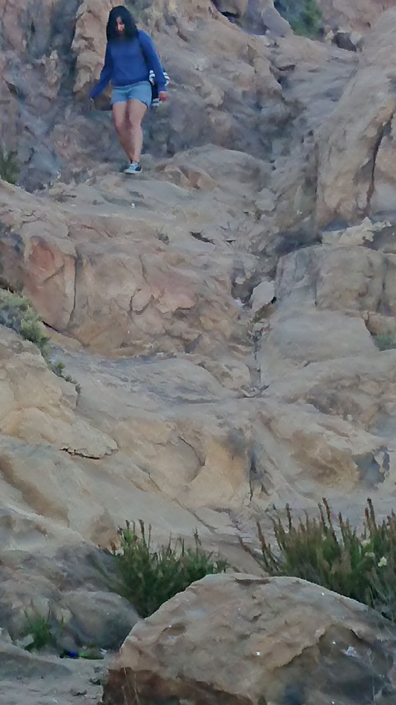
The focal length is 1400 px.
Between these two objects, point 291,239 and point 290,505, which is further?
point 291,239

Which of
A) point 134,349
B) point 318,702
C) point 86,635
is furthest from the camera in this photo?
point 134,349

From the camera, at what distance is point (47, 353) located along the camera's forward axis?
1160 cm

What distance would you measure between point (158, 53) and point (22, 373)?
8.85m

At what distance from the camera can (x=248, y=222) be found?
15.8 metres

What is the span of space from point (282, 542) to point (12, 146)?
29.4 ft

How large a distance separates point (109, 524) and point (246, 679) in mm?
3531

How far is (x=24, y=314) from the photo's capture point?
1185 centimetres

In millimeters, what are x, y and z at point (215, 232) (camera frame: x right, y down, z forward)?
(182, -1294, 15277)

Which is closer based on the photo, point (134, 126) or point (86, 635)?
point (86, 635)

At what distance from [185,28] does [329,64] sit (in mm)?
2167

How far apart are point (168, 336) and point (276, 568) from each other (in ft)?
17.3

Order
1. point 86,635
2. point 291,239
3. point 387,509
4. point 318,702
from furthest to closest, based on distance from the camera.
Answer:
point 291,239 → point 387,509 → point 86,635 → point 318,702

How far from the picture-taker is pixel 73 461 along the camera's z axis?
10.6 metres

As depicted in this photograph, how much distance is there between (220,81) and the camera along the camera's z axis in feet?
61.5

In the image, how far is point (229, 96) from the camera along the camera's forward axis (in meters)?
18.5

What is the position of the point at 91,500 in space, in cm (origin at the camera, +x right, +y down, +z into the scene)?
(-77, 107, 1013)

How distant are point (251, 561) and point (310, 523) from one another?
1873 millimetres

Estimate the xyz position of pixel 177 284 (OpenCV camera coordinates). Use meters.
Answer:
(-0.20, -0.66, 13.60)

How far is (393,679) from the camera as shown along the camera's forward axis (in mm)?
6650

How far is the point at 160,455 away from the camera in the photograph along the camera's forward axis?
438 inches

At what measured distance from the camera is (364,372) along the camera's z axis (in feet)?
42.0

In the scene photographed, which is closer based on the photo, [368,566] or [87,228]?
[368,566]
